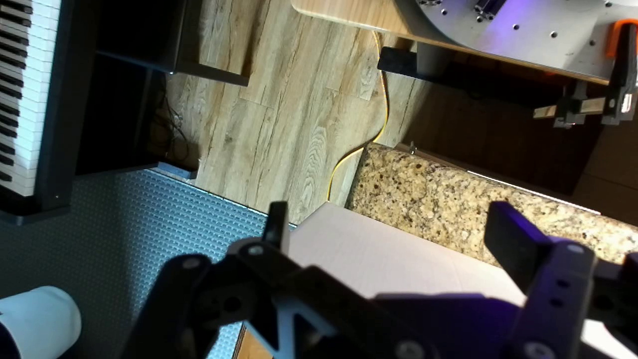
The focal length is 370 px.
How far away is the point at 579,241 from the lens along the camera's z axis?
494 millimetres

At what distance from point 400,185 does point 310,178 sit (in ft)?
3.17

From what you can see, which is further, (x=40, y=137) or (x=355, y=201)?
(x=40, y=137)

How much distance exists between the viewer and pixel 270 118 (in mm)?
1499

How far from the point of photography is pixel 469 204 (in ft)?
1.71

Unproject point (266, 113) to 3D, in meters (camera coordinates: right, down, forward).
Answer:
(-0.224, -0.273, 1.499)

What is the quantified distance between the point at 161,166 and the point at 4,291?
49.48 inches

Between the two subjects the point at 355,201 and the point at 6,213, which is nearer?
the point at 355,201

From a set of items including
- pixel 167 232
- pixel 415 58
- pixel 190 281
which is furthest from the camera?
pixel 167 232

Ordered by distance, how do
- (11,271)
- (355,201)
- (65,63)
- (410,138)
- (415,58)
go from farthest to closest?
(11,271), (410,138), (415,58), (65,63), (355,201)

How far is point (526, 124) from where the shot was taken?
1255mm

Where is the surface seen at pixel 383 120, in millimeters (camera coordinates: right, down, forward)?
(235, -227, 1384)

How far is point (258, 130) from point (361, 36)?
1.803 feet

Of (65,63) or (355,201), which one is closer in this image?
(355,201)

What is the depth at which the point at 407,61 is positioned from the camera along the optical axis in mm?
1246

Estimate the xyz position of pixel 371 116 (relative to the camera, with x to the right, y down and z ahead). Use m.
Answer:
(0.191, -0.244, 1.393)

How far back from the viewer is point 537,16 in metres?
0.42

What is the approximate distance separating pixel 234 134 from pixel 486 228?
1472mm

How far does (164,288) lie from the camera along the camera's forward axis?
3.80 inches

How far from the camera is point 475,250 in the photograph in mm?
528

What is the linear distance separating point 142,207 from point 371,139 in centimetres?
109.3

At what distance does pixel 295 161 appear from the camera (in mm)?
1499

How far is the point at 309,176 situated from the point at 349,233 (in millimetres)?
1050
